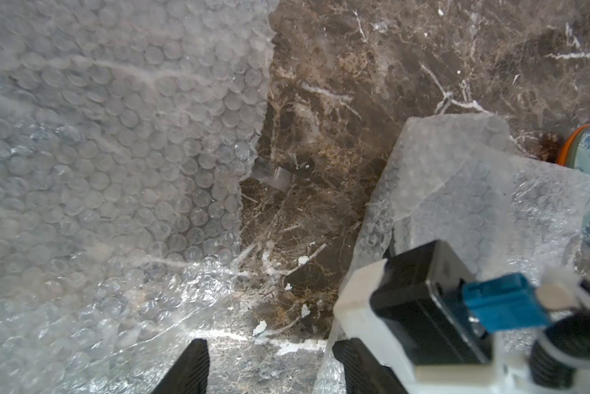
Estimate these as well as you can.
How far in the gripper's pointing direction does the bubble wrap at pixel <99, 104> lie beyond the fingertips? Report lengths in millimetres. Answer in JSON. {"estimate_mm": 87}
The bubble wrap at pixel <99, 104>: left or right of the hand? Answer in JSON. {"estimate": "left"}
